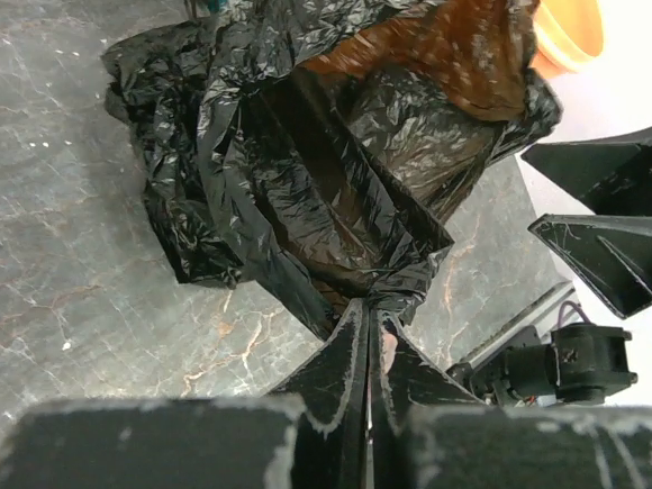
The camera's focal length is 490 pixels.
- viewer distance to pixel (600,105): 28.9 inches
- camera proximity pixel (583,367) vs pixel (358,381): Pixel (358,381)
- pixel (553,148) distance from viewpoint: 13.0 inches
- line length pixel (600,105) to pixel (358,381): 32.4 inches
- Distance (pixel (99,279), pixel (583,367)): 18.6 inches
